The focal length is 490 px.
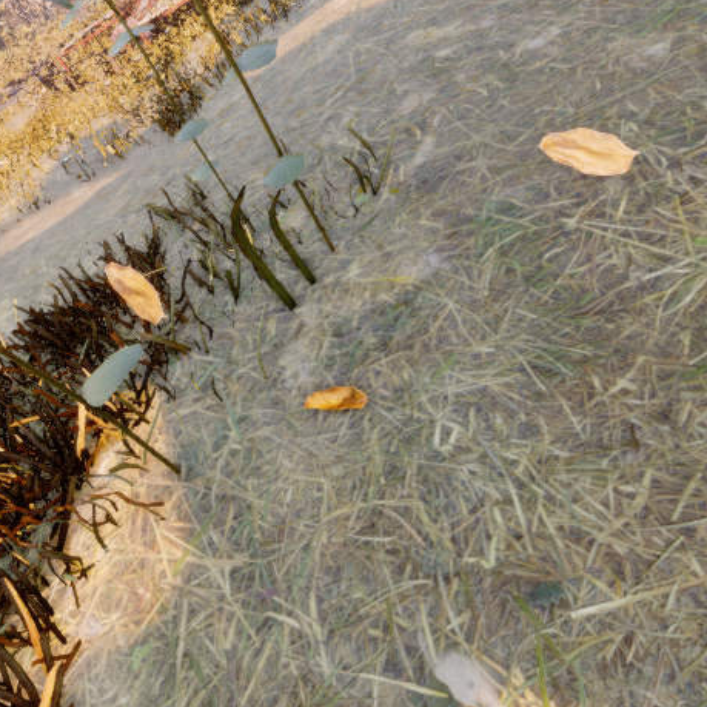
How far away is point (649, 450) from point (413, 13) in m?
5.25

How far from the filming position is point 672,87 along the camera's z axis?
2708 mm

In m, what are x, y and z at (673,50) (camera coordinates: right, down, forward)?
(1.81, -1.75, 2.90)

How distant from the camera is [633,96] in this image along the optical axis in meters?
2.78

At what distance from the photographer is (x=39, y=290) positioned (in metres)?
4.51

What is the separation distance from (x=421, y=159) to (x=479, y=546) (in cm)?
242

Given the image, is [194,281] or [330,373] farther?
[194,281]

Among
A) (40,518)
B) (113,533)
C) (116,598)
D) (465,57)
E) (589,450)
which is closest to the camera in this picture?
(589,450)

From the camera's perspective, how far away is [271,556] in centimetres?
192

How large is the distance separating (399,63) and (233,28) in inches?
220

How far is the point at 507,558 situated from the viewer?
166cm

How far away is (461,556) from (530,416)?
557 millimetres

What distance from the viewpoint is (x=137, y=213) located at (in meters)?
4.82

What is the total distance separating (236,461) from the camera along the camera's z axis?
2253 mm

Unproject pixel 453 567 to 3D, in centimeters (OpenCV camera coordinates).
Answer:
(31, 68, 169)

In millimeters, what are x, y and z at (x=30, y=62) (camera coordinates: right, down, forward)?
(-20157, -18163, 27325)

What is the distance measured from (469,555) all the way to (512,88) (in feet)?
9.85

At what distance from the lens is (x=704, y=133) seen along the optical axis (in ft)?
7.94

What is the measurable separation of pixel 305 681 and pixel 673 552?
1154mm

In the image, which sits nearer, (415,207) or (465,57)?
(415,207)

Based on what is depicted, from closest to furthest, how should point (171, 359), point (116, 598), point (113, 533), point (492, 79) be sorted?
point (116, 598)
point (113, 533)
point (171, 359)
point (492, 79)

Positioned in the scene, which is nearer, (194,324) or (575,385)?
(575,385)

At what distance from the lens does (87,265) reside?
4.41 metres
